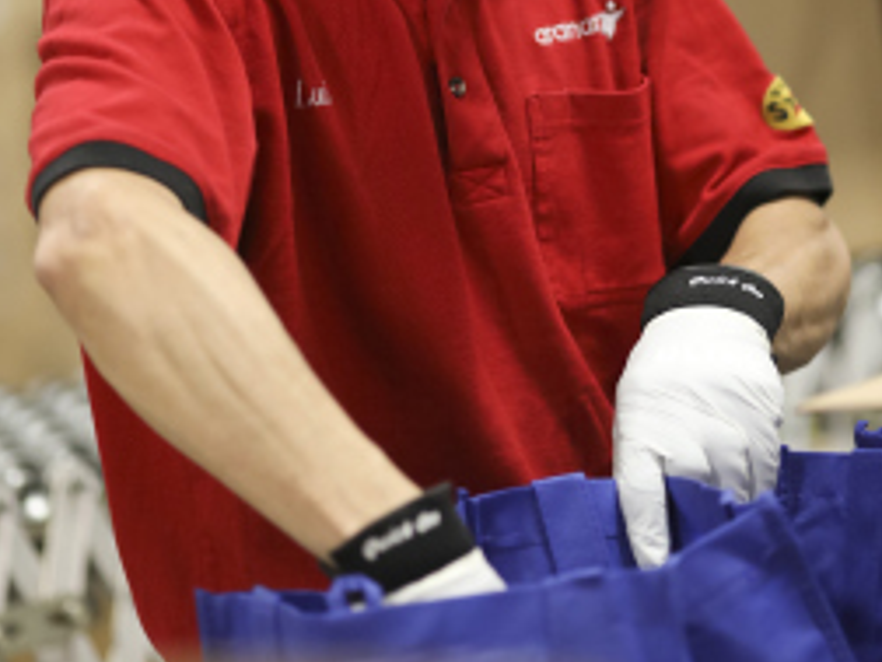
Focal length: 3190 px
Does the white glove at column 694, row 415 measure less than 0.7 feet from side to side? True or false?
true
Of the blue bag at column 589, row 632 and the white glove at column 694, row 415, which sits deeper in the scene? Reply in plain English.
Checking the blue bag at column 589, row 632 against the white glove at column 694, row 415, the farther from the camera turns out to be the white glove.
